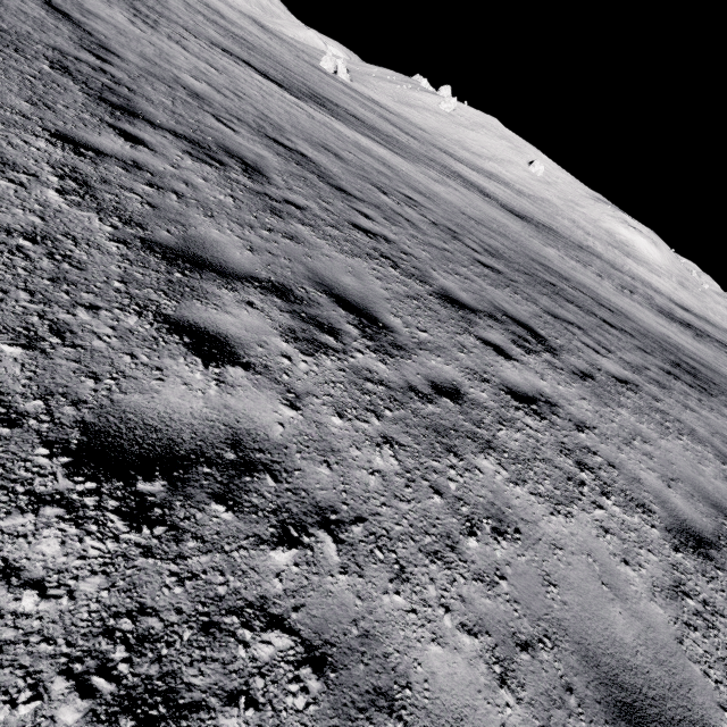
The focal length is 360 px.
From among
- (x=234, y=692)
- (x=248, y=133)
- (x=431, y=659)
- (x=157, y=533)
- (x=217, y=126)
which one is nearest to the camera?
(x=234, y=692)

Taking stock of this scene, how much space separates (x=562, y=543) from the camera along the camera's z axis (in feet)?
9.31

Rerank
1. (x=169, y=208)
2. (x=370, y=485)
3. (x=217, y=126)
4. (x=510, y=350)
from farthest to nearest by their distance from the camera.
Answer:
(x=217, y=126), (x=510, y=350), (x=169, y=208), (x=370, y=485)

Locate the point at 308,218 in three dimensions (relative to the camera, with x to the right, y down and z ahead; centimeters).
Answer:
(-87, -229, 575)

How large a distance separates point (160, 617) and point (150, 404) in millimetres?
1073

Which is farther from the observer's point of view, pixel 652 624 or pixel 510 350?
pixel 510 350

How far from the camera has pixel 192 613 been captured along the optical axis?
1452mm

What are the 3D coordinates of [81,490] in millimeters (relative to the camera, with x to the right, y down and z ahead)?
(-1231, 552, 1585)

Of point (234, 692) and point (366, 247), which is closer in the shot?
point (234, 692)

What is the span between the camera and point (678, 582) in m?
3.16

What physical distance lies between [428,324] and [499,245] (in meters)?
9.70

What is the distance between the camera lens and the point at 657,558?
328 centimetres

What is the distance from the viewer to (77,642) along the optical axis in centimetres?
125

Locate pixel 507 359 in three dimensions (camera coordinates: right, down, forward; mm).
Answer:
(2060, -57, 5211)

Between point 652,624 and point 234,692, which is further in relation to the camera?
point 652,624

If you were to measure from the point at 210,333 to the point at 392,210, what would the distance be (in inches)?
297

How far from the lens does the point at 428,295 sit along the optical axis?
568 centimetres

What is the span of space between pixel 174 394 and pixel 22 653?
125 cm

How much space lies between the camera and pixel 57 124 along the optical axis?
4090 mm

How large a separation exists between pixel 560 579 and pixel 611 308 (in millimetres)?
14878

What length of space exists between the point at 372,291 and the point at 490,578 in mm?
3472

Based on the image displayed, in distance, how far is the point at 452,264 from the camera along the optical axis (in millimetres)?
7887

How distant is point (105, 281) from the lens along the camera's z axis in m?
2.61
